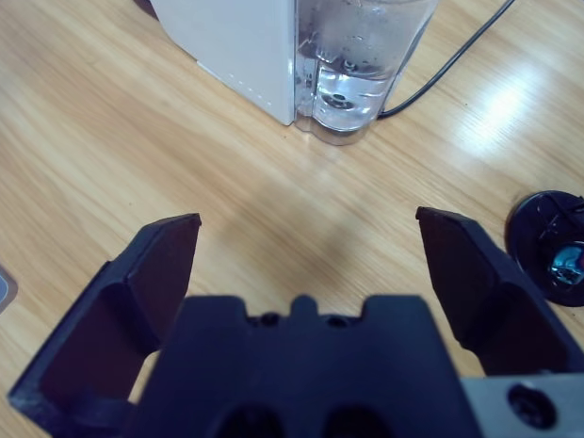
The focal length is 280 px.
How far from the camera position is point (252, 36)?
212 millimetres

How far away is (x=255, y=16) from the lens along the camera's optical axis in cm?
19.3

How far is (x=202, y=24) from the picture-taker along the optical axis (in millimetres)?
246

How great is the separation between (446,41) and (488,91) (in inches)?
3.02

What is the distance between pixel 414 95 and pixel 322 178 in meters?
0.137

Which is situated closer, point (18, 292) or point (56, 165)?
point (18, 292)

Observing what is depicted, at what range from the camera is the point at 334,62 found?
0.195m

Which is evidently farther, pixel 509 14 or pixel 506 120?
pixel 509 14

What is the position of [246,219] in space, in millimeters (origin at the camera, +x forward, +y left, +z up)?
(261, 42, -1)

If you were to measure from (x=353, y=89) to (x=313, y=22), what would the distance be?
0.054 metres

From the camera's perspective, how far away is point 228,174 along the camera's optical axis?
274 millimetres

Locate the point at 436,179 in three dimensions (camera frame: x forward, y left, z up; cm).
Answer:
(27.4, -14.3, 3.9)

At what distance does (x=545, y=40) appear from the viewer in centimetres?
32.5

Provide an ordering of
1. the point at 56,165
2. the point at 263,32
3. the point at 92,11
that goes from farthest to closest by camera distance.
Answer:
the point at 92,11 > the point at 56,165 > the point at 263,32

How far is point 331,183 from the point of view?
0.272m

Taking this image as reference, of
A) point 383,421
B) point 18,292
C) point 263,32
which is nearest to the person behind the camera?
point 383,421

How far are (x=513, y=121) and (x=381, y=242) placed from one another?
204 mm

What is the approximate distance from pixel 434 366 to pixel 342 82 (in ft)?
0.685

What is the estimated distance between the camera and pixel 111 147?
0.281m

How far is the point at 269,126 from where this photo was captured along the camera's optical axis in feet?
0.949

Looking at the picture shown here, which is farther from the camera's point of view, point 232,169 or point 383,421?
point 232,169

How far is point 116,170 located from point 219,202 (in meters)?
0.105

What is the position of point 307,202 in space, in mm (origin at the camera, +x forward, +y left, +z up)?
(266, -15, 16)
